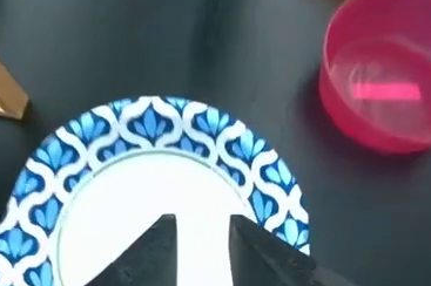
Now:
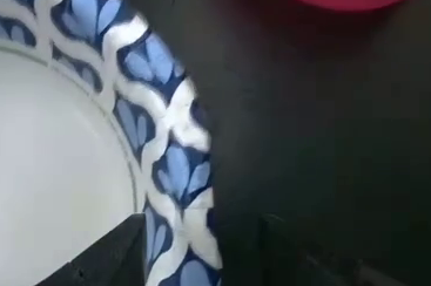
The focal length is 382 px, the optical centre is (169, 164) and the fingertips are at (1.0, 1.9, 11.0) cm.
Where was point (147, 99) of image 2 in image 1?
[275, 192]
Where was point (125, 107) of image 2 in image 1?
[258, 195]
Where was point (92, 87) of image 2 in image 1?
[236, 182]
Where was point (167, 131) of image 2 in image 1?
[286, 210]
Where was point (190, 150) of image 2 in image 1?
[299, 222]
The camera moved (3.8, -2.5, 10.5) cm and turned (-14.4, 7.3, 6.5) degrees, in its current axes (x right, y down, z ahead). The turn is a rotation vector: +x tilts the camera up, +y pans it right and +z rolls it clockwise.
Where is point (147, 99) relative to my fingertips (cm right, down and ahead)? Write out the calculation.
Same point in image 1: (275, 192)
Lens distortion: small
Without the rotation = (275, 192) rotated by (14.4, -7.3, -6.5) degrees = (222, 86)
Disparity in x = 222 - 147 = 75 px
Pixels from centre = 222 - 169 = 53 px
Depth = (focal length * move right - pixels from centre * move ahead) / disparity = (382 * 3.8 - 53 * 10.5) / 75 = (1451.6 - 556.5) / 75 = 895.1 / 75 = 11.9 cm
Right of the camera = (x - centre x) * depth / focal length = (147 - 169) * 11.9 / 382 = -0.7 cm
Down from the camera = (y - centre y) * depth / focal length = (99 - 164) * 11.9 / 382 = -2.0 cm
From the fingertips = (right, down, depth) - fingertips = (-0.7, -2.0, 11.9) - (1.0, 1.9, 11.0) = (-1.7, -3.9, 0.9) cm
Between the fingers? no
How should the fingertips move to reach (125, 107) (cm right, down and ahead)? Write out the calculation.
Same point in image 1: (258, 195)
Lens distortion: small
Without the rotation = (258, 195) rotated by (14.4, -7.3, -6.5) degrees = (206, 91)
Disparity in x = 206 - 125 = 81 px
Pixels from centre = 206 - 169 = 37 px
Depth = (focal length * move right - pixels from centre * move ahead) / disparity = (382 * 3.8 - 37 * 10.5) / 81 = (1451.6 - 388.5) / 81 = 1063.1 / 81 = 13.1 cm
Right of the camera = (x - centre x) * depth / focal length = (125 - 169) * 13.1 / 382 = -1.5 cm
Down from the camera = (y - centre y) * depth / focal length = (107 - 164) * 13.1 / 382 = -2.0 cm
From the fingertips = (right, down, depth) - fingertips = (-1.5, -2.0, 13.1) - (1.0, 1.9, 11.0) = (-2.5, -3.9, 2.1) cm
Between the fingers? no
